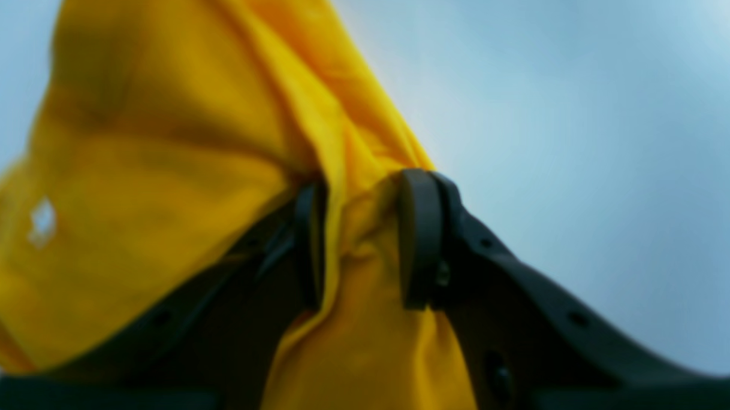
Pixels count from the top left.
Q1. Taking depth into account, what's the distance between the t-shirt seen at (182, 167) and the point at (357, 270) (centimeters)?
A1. 7.5 cm

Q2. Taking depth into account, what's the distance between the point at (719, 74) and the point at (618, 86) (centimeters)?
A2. 2.8 cm

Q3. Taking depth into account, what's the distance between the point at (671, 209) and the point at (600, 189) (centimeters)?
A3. 2.3 cm

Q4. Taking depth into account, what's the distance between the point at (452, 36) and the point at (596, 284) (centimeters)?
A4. 10.4 cm

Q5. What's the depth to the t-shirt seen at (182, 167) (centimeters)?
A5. It's roughly 12.2 cm from the lens.

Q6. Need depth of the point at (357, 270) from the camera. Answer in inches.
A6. I'd estimate 4.5 in.

